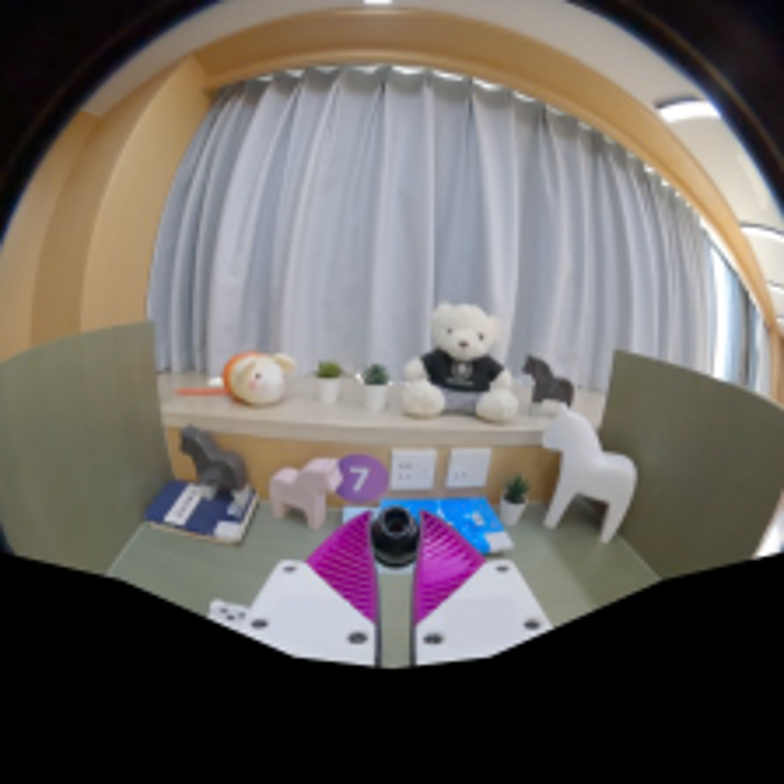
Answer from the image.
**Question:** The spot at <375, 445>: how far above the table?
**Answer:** roughly 15.2 centimetres

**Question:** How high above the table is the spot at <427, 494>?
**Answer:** roughly 4.2 centimetres

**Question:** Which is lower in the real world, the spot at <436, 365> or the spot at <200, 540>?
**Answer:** the spot at <200, 540>

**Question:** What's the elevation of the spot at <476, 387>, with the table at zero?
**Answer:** roughly 25.8 centimetres

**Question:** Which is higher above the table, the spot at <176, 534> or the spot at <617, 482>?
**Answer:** the spot at <617, 482>

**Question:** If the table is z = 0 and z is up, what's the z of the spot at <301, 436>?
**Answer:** roughly 16.3 centimetres

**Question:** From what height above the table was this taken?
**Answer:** roughly 40.0 centimetres

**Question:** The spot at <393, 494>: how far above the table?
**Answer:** roughly 4.3 centimetres

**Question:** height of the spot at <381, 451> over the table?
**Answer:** roughly 13.9 centimetres

